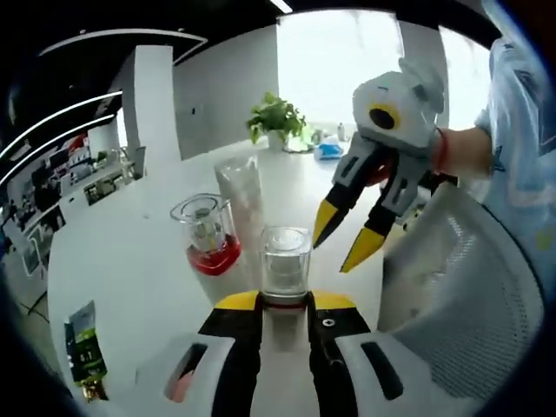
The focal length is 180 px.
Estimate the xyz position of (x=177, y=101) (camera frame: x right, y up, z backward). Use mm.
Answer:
(-1878, 1940, -2532)

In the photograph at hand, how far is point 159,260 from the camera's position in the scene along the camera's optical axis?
0.289m

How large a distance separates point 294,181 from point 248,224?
48.2 centimetres

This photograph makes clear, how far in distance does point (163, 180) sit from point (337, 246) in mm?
834

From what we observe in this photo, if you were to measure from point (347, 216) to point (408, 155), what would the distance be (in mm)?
274

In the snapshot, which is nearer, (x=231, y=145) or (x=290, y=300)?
(x=290, y=300)

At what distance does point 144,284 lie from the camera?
0.761ft

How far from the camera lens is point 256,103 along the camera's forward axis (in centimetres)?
242.3

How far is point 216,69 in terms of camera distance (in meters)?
2.270

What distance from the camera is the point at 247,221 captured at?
0.154m

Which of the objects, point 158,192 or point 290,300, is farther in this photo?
point 158,192

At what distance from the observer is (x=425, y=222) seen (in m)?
0.208

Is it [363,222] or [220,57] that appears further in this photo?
[220,57]

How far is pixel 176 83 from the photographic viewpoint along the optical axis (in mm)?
2493

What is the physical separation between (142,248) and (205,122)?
10.096 ft

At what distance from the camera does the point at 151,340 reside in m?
0.148

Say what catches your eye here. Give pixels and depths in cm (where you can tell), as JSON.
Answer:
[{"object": "white desk", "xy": [129, 261], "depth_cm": 27.8}, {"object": "red band", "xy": [443, 148]}, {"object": "light blue sleeve", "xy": [520, 104]}]

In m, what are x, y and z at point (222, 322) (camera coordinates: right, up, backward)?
(-0.026, -0.051, -0.067)
